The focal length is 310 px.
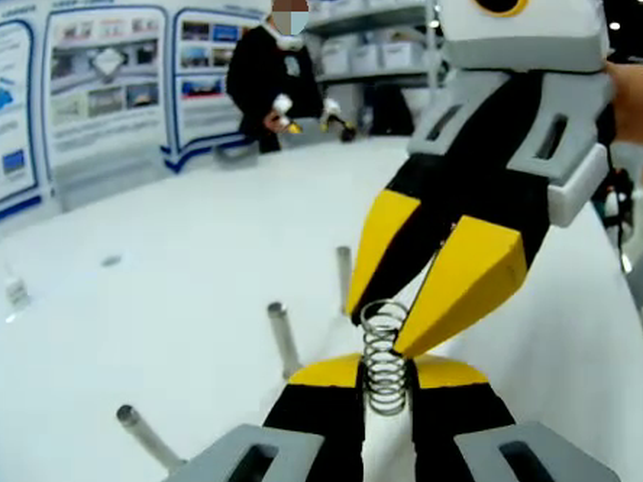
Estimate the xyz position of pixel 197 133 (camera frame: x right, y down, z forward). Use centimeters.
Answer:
(-101.1, -80.5, 219.5)

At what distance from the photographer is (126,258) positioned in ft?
1.272

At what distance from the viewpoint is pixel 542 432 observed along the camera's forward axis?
47mm

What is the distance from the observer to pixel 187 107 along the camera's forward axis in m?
2.052

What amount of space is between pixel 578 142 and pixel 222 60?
2.705 m

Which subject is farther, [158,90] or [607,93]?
[158,90]

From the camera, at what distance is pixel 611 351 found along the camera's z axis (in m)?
0.140

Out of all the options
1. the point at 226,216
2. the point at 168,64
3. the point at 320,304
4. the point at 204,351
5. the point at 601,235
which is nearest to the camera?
the point at 204,351

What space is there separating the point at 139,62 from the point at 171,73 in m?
0.288

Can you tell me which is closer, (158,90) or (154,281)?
(154,281)

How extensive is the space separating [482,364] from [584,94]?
6.86 inches

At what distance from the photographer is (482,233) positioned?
78 millimetres

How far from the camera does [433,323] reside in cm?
7.8

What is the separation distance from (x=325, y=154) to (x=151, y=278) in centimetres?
93.7

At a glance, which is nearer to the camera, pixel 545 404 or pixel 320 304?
pixel 545 404

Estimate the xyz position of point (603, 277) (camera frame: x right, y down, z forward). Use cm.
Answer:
(28.8, 4.8, 22.0)

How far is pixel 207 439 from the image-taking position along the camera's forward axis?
0.483 ft

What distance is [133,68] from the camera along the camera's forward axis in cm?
160.4

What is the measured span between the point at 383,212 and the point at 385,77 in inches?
113.85

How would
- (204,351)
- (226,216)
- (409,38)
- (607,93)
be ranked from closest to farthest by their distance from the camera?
(607,93), (204,351), (226,216), (409,38)

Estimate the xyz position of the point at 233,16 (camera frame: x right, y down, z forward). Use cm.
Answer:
(-86.2, -186.8, 206.2)

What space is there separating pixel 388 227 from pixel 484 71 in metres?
0.094

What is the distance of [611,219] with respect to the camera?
60.5 centimetres
